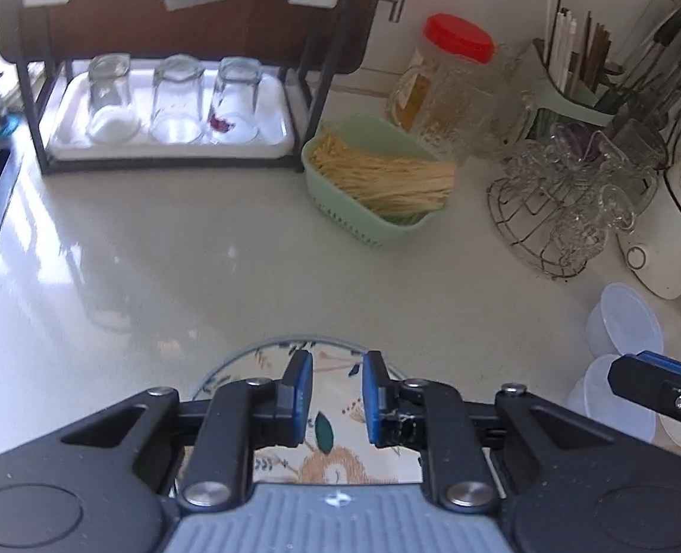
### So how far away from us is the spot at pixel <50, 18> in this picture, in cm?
about 30.8 centimeters

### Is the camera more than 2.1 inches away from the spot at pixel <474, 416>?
yep

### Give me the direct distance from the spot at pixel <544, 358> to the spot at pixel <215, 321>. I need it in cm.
about 34.0 centimeters

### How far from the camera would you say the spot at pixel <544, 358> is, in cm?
about 44.6 centimeters

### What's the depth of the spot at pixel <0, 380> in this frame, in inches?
about 10.8 inches

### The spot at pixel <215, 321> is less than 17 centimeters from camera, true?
nope

